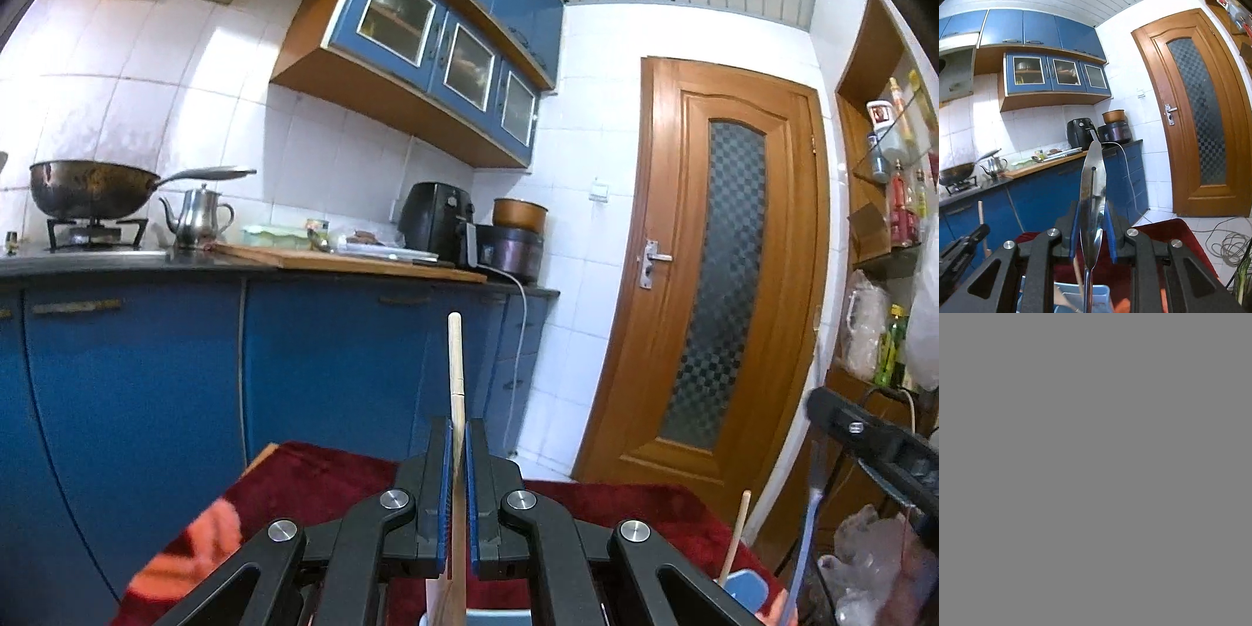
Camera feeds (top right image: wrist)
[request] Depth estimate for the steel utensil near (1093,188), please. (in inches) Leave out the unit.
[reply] 5
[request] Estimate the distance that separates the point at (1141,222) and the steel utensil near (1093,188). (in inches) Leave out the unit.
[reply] 56
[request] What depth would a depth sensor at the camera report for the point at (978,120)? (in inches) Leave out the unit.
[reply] 35
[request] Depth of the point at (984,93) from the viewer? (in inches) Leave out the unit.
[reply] 36
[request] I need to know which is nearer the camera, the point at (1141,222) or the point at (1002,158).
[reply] point at (1002,158)
